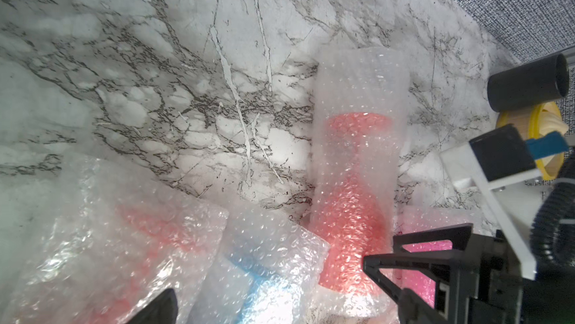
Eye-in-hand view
**Question:** Give the along-axis distance from the fingertip plane to the bubble wrap sheet near <359, 123>. Tell me briefly.
**Answer:** About 168 millimetres along the axis.

**Question:** From the wrist cam's point of view, where is the bubble wrap sheet near <359, 123> relative to the gripper's aim, horizontally and vertically? Tell me briefly.
**Answer:** The move is 81 millimetres to the right and 28 millimetres up.

